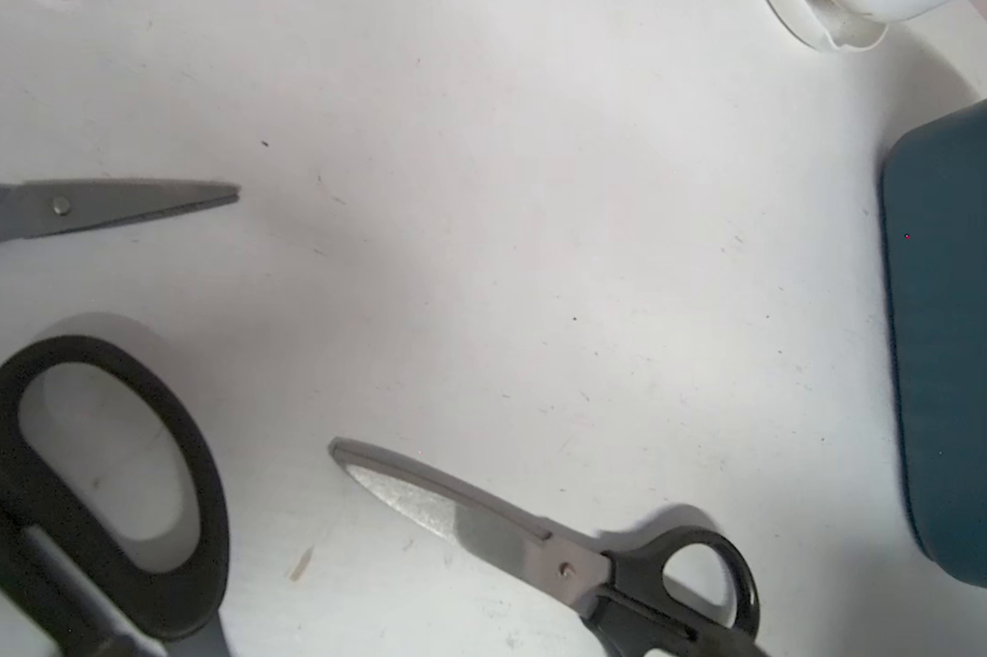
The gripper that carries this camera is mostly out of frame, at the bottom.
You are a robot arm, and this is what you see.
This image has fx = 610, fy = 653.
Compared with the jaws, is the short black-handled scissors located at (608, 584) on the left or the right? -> right
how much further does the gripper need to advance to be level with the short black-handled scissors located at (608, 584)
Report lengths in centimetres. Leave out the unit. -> 7.4
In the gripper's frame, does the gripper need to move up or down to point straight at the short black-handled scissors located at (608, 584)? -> down
